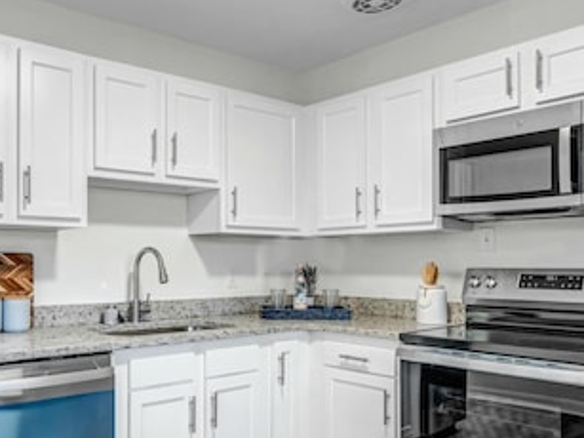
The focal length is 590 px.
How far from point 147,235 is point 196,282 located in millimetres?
443

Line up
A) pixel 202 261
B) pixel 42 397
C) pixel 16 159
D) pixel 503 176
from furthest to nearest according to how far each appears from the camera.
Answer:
1. pixel 202 261
2. pixel 503 176
3. pixel 16 159
4. pixel 42 397

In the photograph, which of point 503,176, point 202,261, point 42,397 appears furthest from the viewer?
point 202,261

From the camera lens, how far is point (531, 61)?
282 cm

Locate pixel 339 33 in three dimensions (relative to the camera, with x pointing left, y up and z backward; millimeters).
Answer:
(-239, 1047, -3566)

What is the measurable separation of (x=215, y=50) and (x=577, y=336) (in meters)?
2.46

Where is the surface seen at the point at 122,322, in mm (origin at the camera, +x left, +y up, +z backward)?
(891, -543, -2959)

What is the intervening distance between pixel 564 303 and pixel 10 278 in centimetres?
254

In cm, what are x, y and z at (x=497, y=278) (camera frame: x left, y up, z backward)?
(-98, -31, -311)

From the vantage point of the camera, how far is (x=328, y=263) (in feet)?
13.0

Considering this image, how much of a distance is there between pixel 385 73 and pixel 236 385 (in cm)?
208

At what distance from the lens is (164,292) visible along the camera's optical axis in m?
3.26

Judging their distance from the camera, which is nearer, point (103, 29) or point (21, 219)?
point (21, 219)

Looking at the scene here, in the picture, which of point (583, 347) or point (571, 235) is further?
point (571, 235)

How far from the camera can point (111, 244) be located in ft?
9.96

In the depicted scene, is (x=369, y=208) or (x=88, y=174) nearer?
(x=88, y=174)

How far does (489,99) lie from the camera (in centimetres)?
293

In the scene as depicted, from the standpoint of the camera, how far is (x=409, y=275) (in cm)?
353

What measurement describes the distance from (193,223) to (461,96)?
1523 mm

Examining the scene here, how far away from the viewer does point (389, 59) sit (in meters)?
3.73

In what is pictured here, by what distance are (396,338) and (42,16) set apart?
2.31 m

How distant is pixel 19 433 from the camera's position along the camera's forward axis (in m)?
1.93

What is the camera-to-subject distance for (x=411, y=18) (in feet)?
11.2
